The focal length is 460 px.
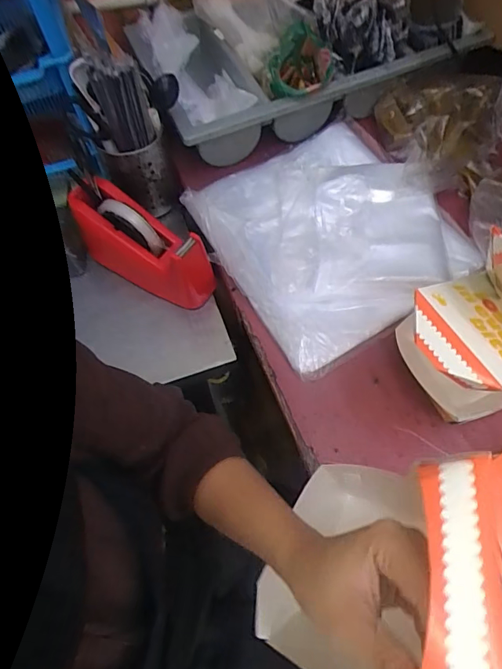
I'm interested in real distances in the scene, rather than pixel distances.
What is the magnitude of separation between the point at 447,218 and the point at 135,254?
42.6 centimetres

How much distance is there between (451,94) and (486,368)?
1.618 feet

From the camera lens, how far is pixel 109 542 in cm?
28.1

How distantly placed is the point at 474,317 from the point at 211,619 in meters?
0.449

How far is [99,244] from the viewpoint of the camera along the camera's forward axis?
0.655 meters

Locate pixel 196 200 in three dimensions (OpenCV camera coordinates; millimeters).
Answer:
(-77, -191, 652)

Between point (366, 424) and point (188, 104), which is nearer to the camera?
point (366, 424)

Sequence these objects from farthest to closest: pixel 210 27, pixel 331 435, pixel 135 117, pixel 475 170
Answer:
pixel 210 27
pixel 475 170
pixel 135 117
pixel 331 435

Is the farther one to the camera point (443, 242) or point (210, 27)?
point (210, 27)

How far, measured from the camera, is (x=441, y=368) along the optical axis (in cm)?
37.7

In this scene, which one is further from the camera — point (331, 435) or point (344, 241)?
point (344, 241)

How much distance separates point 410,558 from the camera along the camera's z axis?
0.749ft

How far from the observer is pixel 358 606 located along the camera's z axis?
234 mm

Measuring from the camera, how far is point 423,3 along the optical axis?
2.382 ft

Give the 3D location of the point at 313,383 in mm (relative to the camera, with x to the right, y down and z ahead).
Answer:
(74, 58, 546)

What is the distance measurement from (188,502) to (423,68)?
710 millimetres

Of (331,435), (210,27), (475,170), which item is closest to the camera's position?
(331,435)

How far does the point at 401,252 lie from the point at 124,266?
0.376 m

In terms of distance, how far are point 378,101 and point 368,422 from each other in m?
0.508

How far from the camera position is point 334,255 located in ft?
1.968

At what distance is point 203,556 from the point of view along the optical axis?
1.941ft

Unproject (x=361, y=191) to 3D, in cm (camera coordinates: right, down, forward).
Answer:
(15.5, -20.2, 64.5)

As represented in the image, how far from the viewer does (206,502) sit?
0.356 m
